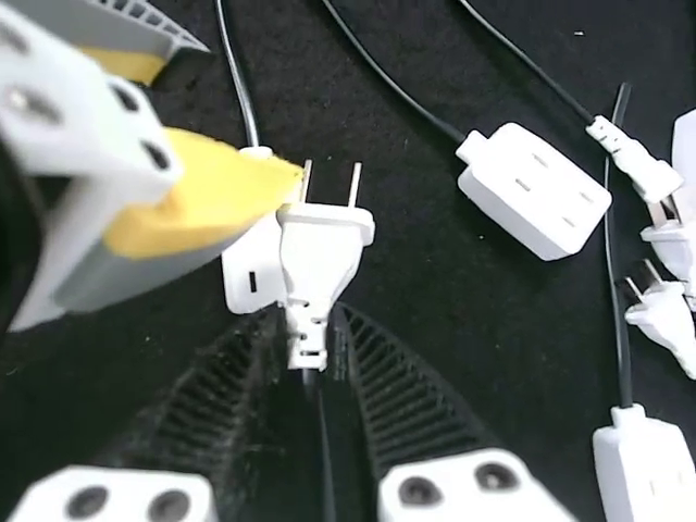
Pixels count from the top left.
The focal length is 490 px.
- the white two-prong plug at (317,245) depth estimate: 0.12 metres
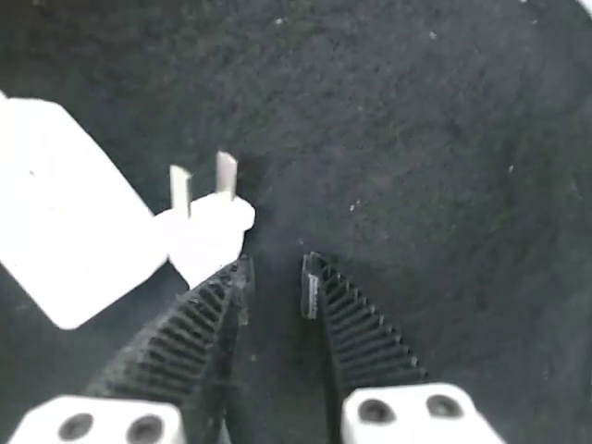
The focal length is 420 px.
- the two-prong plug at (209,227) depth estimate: 0.12 metres
